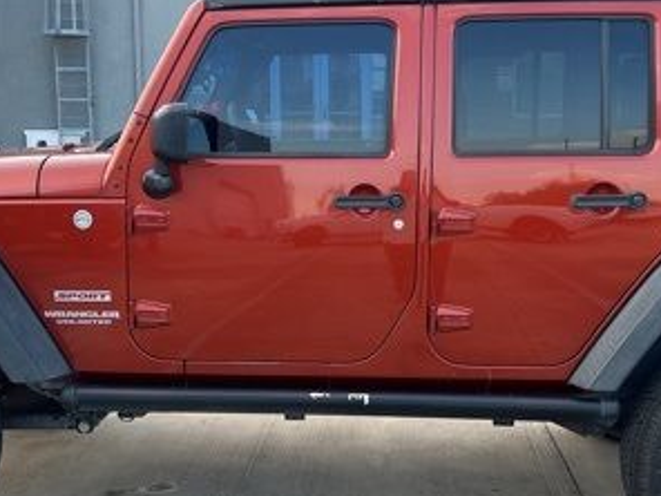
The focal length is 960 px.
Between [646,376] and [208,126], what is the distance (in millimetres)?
1808

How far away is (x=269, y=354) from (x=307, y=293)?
27 centimetres

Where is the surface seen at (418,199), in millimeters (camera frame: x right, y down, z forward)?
(305, -165, 3310)

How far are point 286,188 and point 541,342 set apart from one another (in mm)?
1042

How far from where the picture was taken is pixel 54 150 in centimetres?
417

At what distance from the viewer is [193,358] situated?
11.5ft

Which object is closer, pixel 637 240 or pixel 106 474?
pixel 637 240

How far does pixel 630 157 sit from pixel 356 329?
111cm

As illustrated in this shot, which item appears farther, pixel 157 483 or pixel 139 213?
pixel 157 483

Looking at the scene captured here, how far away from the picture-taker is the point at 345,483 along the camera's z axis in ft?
14.0

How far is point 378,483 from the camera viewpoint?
4283mm

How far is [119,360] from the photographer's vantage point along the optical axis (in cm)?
354

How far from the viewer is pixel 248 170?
338 centimetres

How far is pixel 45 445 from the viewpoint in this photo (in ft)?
16.0

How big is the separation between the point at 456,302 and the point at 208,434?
80.7 inches

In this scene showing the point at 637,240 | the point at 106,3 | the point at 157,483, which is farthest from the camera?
the point at 106,3

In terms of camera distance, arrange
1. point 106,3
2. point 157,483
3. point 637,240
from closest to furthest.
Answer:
point 637,240 < point 157,483 < point 106,3

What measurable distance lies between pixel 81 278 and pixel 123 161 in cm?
45

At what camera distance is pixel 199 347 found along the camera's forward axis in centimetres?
349

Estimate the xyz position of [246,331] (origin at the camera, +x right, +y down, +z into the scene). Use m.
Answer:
(-0.30, 0.30, 3.45)

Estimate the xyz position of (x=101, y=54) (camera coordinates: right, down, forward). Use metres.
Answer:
(-3.88, -3.28, 16.45)

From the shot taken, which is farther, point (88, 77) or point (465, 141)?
point (88, 77)

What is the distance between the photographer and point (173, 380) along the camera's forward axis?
357 centimetres
